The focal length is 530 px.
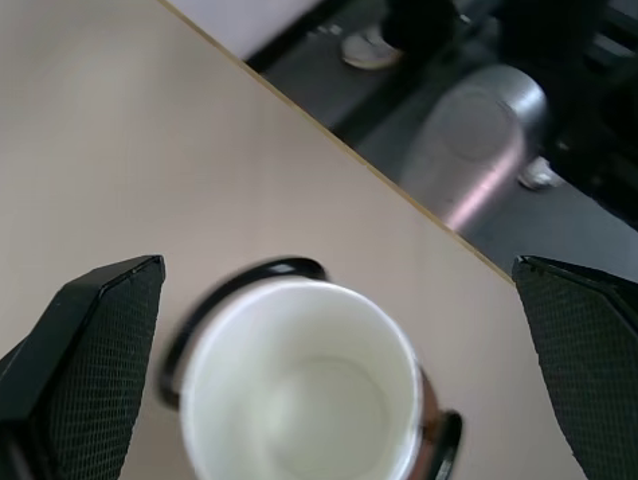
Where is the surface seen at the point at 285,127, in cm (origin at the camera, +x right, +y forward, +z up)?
(-2.1, 32.2, 6.9)

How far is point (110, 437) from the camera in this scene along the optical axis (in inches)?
2.93

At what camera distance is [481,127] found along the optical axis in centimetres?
42.2

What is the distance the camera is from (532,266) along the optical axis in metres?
0.100

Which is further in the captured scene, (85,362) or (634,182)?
(634,182)

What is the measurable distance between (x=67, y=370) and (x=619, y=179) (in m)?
0.418

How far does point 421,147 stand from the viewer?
471mm

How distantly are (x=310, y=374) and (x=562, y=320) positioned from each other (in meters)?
0.162

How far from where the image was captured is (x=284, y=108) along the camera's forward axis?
327 mm

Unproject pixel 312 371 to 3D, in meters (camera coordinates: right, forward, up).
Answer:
(-0.003, 0.239, -0.059)

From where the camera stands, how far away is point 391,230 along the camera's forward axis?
11.68 inches

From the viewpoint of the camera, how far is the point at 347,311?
0.623 ft

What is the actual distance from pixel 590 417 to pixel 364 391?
156 millimetres

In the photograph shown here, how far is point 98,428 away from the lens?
70 millimetres

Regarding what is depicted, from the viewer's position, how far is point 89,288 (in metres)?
0.074

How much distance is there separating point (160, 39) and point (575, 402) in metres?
0.349

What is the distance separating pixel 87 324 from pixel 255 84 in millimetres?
290

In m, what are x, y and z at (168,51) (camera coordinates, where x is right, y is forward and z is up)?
(-0.102, 0.350, 0.128)
